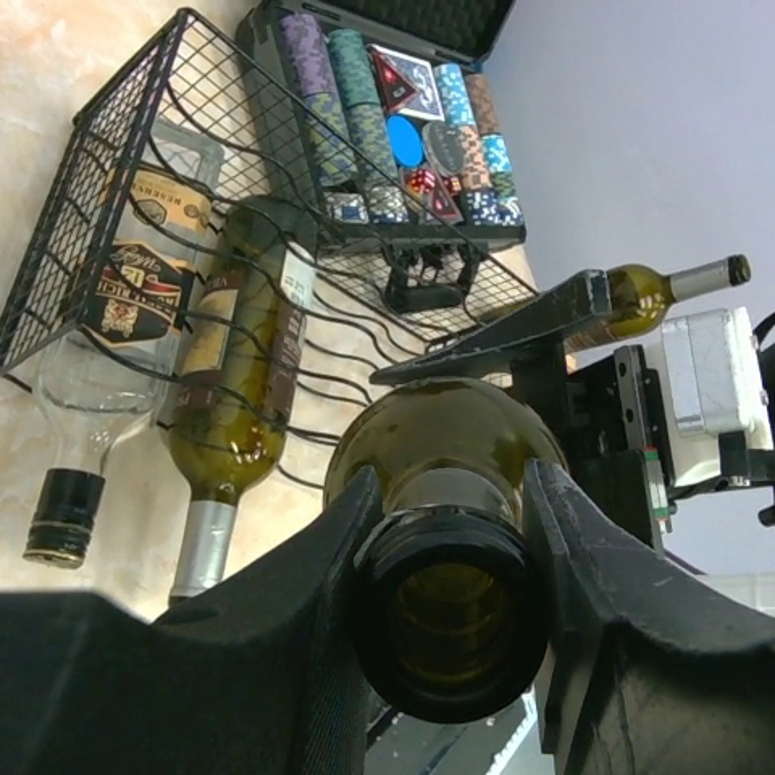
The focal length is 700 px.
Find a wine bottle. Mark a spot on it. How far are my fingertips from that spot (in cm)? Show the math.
Where the fingertips would meet: pixel (463, 478), depth ≈ 14.9 cm
Wine bottle: pixel (97, 399), depth ≈ 39.1 cm
Forward = object depth - fingertip depth = 39.1 - 14.9 = 24.2 cm
Right of the fingertips ≈ -20.6 cm
Down from the fingertips ≈ -1.2 cm
Straight-line distance = √(forward² + right² + down²) = √(24.2² + (-20.6)² + (-1.2)²) = 31.8 cm
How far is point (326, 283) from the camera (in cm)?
62.8
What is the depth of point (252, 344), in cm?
45.6
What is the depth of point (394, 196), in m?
0.628
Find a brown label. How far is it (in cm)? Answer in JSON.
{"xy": [146, 281], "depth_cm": 40.4}
